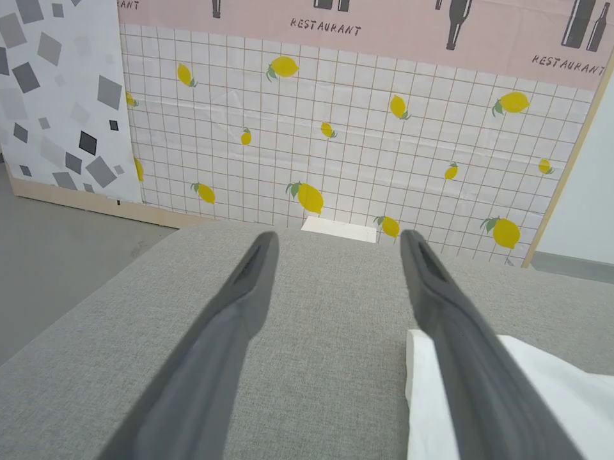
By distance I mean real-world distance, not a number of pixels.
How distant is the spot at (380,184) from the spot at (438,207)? 18.2 cm
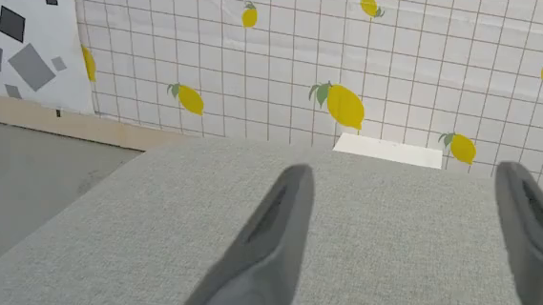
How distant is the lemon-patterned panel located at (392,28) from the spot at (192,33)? 41.4 cm
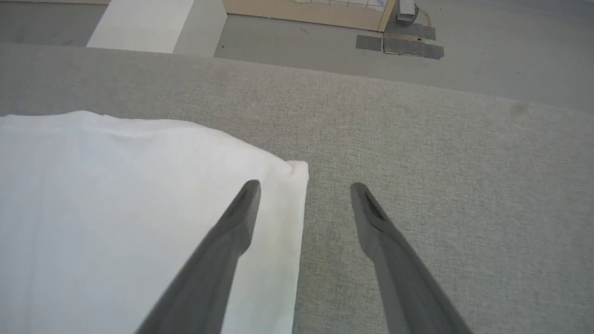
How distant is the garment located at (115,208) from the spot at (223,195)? 8.3 cm
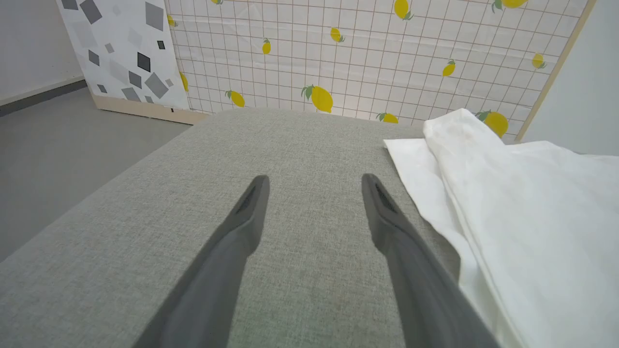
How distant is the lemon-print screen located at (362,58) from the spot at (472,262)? 74.2 cm
